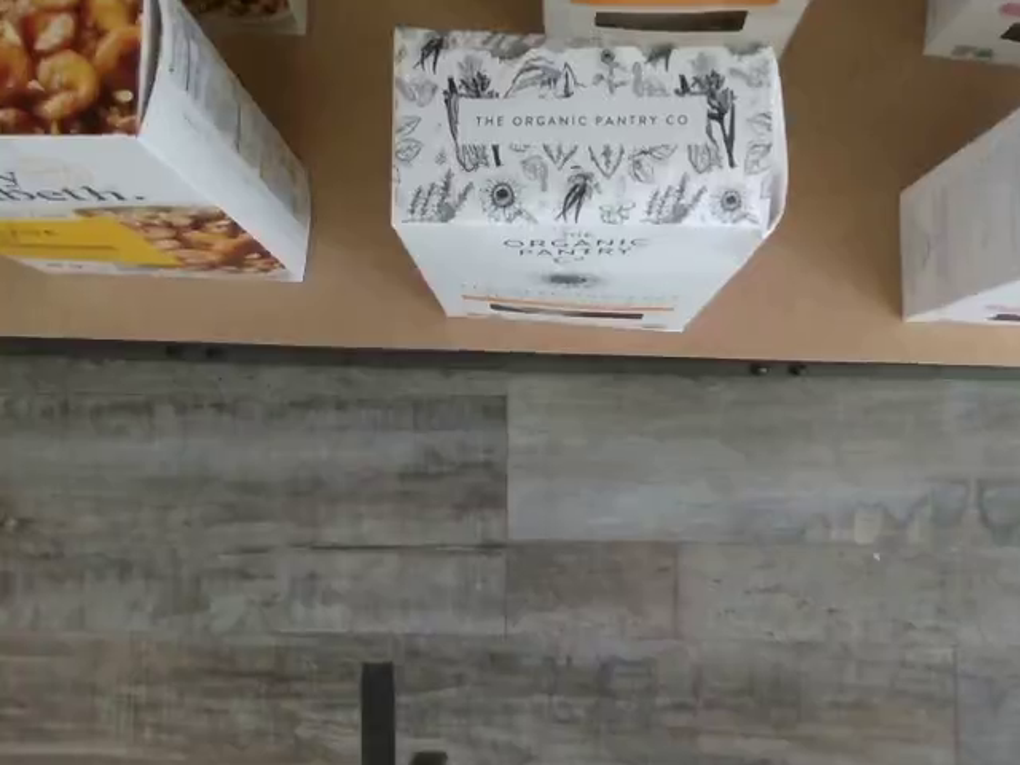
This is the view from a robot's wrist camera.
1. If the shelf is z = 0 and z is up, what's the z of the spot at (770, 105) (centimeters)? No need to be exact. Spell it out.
Nineteen centimetres.
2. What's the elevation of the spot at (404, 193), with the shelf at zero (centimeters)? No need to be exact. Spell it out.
Eighteen centimetres.
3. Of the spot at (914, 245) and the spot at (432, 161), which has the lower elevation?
The spot at (914, 245).
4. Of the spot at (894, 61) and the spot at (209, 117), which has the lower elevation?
The spot at (894, 61).
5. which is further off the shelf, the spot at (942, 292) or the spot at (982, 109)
The spot at (942, 292).
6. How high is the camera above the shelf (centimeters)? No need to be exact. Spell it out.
Forty-eight centimetres.
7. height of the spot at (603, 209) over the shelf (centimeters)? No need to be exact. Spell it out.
Eighteen centimetres.
